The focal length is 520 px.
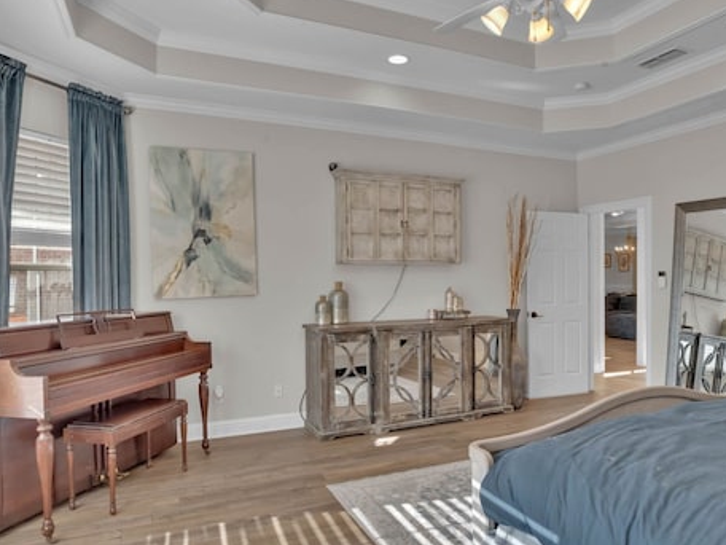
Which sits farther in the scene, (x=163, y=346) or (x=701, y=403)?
(x=163, y=346)

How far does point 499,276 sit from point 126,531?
3868 millimetres

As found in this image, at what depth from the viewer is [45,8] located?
289 cm

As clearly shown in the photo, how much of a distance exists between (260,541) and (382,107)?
3.20 meters

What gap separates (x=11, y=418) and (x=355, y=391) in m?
2.26

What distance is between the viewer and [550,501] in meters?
1.51

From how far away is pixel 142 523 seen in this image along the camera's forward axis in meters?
2.83

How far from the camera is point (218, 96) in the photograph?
13.4 feet

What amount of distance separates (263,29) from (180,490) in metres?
2.97

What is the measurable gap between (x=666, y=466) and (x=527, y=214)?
13.9 ft

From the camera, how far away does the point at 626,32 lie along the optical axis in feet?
12.0

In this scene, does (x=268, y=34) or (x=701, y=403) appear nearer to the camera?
(x=701, y=403)

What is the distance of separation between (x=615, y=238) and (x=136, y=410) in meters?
11.6

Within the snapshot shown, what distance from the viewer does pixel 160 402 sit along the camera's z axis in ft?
11.5

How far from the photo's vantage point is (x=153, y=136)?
417 centimetres

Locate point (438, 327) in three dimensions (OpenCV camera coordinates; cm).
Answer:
(66, 48, 449)

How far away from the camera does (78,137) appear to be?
147 inches

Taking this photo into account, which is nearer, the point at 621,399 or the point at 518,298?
the point at 621,399

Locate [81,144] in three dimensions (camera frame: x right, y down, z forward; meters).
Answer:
(-1.90, -0.87, 3.76)

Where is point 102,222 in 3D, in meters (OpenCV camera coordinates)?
(-1.79, -0.34, 3.80)

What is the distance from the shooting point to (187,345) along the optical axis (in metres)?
3.90

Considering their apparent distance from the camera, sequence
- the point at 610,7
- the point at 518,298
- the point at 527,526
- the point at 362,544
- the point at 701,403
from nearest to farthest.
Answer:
the point at 527,526, the point at 701,403, the point at 362,544, the point at 610,7, the point at 518,298

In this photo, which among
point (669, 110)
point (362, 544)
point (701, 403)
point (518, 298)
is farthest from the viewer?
point (518, 298)
